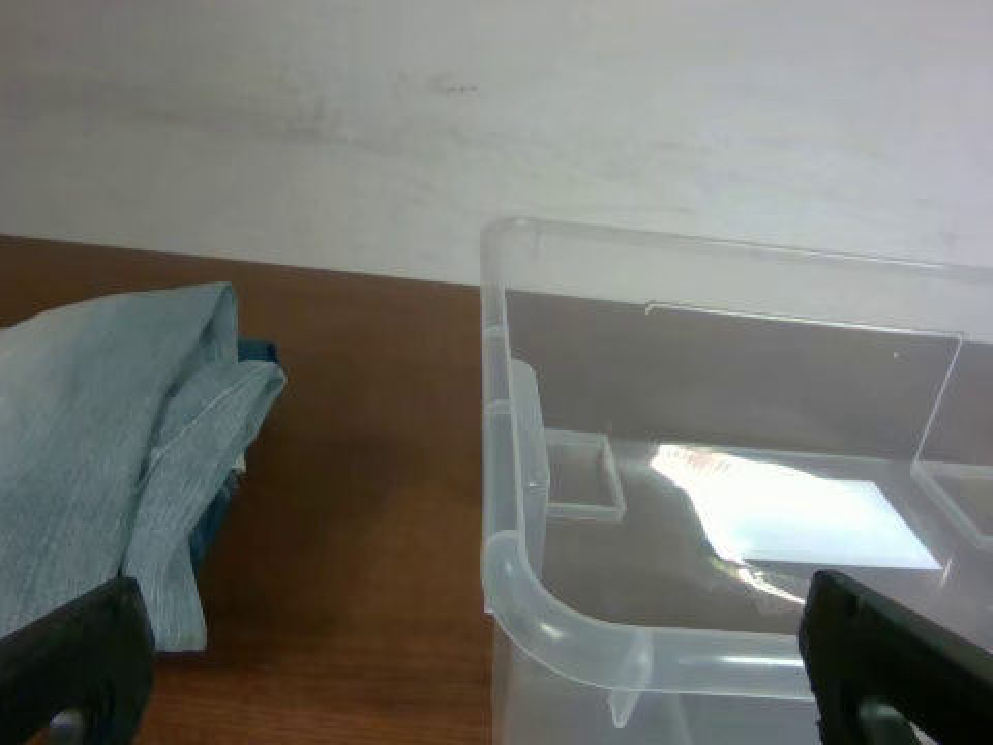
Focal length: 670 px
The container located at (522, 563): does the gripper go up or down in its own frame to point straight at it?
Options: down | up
down
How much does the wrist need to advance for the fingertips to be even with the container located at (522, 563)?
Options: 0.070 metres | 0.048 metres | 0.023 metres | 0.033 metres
0.048 metres
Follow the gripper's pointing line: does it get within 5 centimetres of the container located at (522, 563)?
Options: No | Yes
Yes
